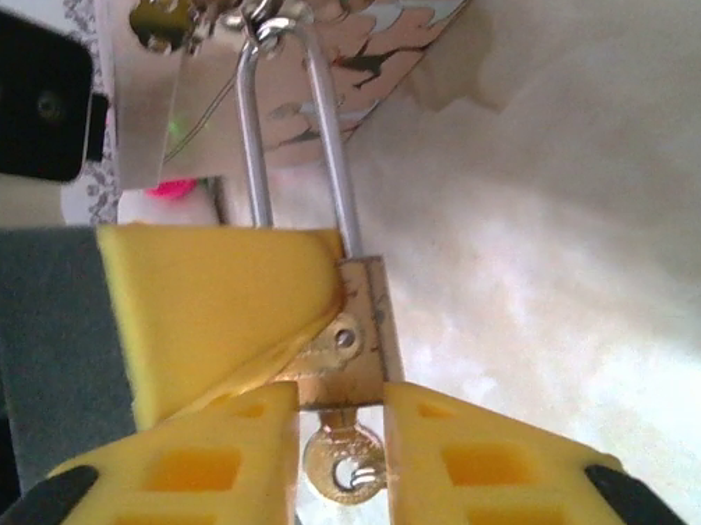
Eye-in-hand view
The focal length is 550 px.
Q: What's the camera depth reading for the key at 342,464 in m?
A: 0.095
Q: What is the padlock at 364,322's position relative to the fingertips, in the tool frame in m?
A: right: 0.004; up: 0.012; forward: 0.008
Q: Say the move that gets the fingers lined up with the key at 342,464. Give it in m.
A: left: 0.000; down: 0.010
